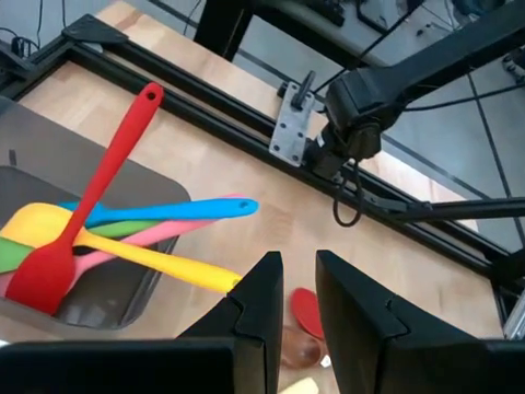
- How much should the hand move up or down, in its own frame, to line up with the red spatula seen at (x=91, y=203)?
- The gripper should go 3.6 cm down.
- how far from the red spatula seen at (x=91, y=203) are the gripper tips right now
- Around 20.8 cm, I'd say.
